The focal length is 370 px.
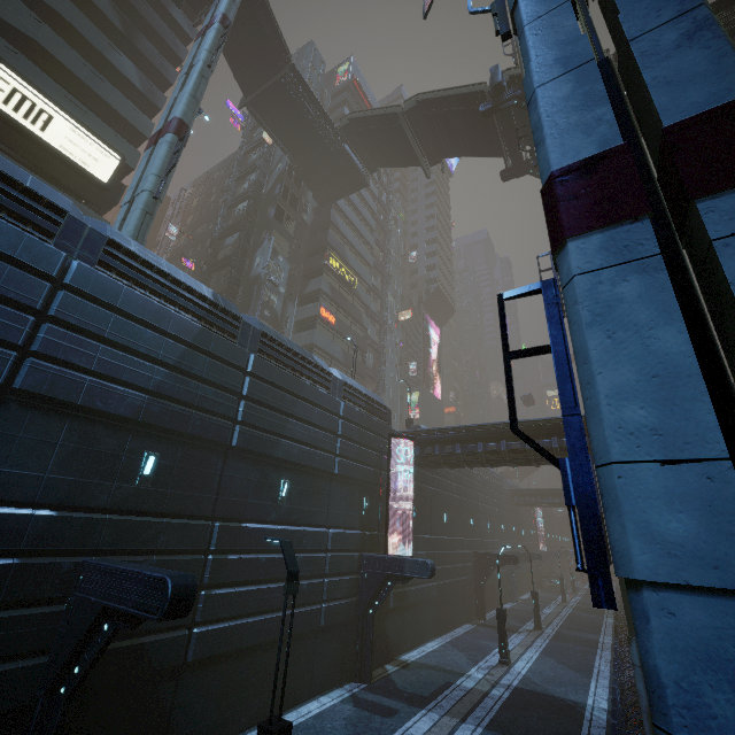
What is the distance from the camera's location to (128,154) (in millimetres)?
23328

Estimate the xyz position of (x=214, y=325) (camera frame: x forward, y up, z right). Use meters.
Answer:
(13.46, 1.54, -5.62)

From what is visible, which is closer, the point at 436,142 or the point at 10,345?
the point at 10,345

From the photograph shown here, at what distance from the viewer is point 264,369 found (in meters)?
14.5

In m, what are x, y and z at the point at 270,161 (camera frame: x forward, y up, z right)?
(36.97, 20.74, -9.76)

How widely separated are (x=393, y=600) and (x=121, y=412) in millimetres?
16883

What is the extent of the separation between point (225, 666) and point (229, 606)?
172 cm

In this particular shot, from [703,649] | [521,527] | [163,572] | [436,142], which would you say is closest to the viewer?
[703,649]

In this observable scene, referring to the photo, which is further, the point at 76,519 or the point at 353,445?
the point at 353,445

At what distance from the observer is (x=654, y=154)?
15.4ft

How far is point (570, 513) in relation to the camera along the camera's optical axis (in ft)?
11.5

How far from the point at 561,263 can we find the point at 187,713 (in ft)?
46.7

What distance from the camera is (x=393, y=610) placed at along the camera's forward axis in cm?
1983

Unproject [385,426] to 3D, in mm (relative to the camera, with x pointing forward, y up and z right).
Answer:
(22031, -3546, 1067)

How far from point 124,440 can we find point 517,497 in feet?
155

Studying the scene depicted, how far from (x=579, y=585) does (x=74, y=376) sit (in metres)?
76.0

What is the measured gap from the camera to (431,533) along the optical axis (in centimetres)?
2561

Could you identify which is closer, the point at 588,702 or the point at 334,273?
the point at 588,702

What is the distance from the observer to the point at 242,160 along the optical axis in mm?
40188

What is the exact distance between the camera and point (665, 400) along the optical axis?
3176 millimetres

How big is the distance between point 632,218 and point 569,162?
4.07ft

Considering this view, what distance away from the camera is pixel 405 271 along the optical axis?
67.9 m

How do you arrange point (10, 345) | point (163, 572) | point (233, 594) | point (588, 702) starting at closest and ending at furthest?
point (163, 572) → point (10, 345) → point (233, 594) → point (588, 702)
